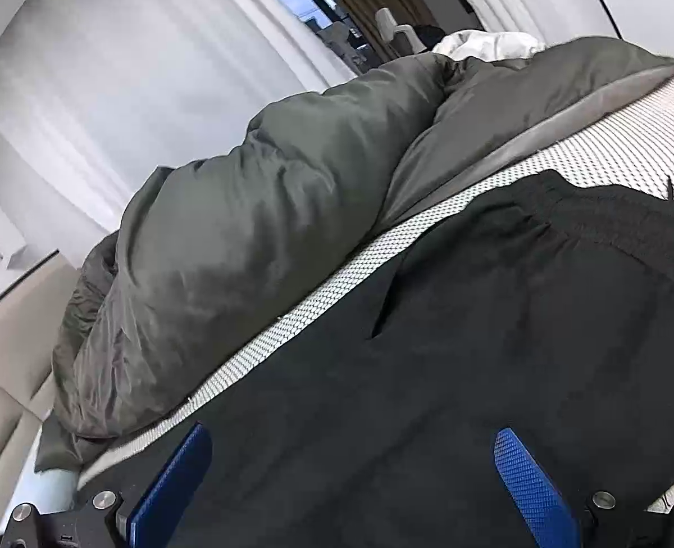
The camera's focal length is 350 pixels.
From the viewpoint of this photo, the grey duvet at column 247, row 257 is 43 centimetres away.
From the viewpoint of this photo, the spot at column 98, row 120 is 127 centimetres away.
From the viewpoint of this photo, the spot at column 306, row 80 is 142 centimetres away.
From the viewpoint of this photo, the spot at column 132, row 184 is 147 centimetres away.
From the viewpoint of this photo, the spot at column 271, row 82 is 142 centimetres away.
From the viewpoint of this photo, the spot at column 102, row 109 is 126 centimetres away.
